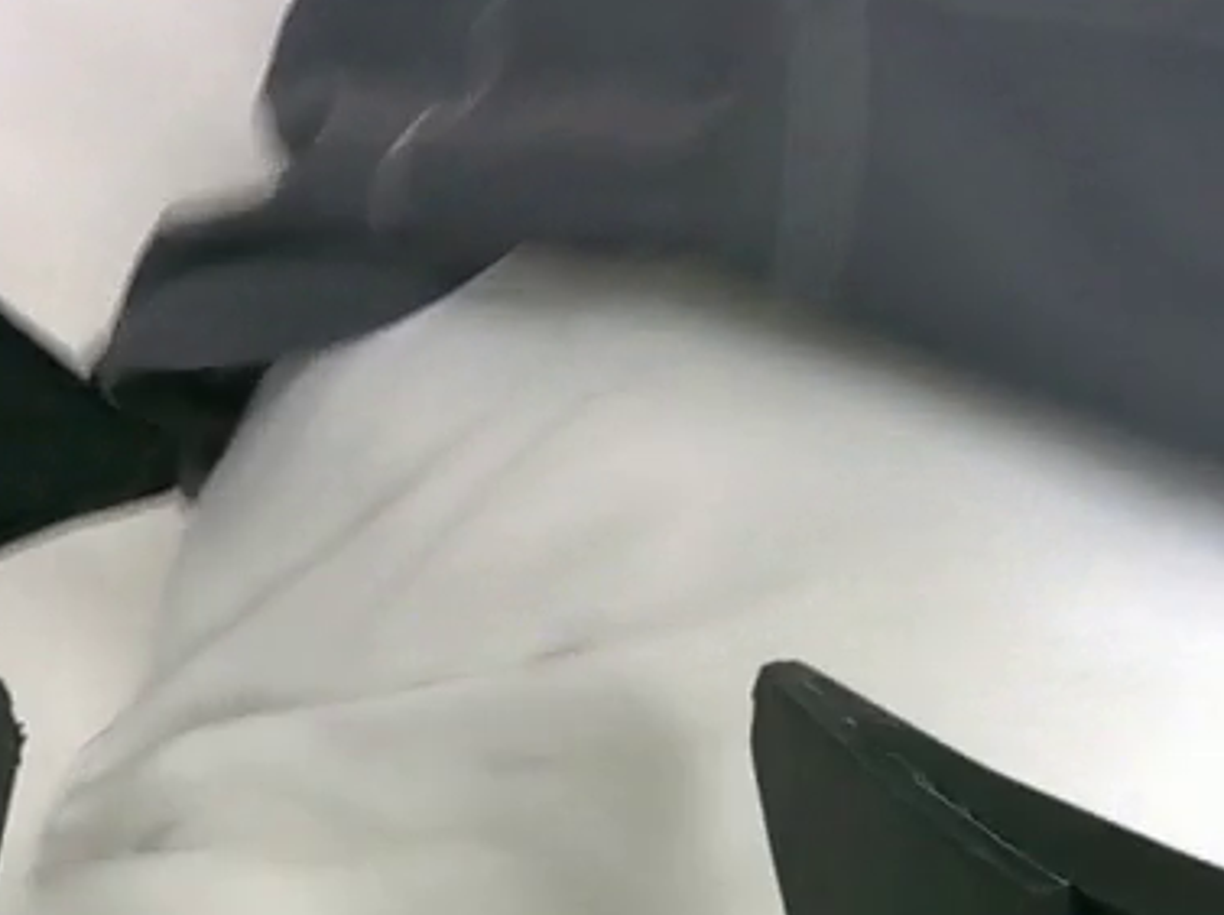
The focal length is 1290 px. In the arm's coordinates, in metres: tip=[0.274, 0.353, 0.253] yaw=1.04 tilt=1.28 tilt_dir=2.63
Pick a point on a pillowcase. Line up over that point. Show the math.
Pillowcase: pixel (939, 73)
Going straight down, the gripper lands at: (433, 810)
Offset right in the picture ~ 0.086 m
Offset up in the picture ~ 0.104 m
Picture right, in the arm's axes = (cos(yaw), sin(yaw)) = (cos(1.04), sin(1.04)) = (0.506, 0.862)
Picture up, in the arm's axes = (-sin(yaw), cos(yaw)) = (-0.862, 0.506)
Move = offset right * picture right + offset up * picture up = 0.086 * (0.506, 0.862) + 0.104 * (-0.862, 0.506) = (-0.046, 0.127) m
Target = tip + move = (0.274, 0.353) + (-0.046, 0.127) = (0.228, 0.480) m
Distance to move = sqrt((-0.046)**2 + 0.127**2) = 0.135 m
Lined up to begin with (within 0.02 m)? 0.135 >= 0.02, so no
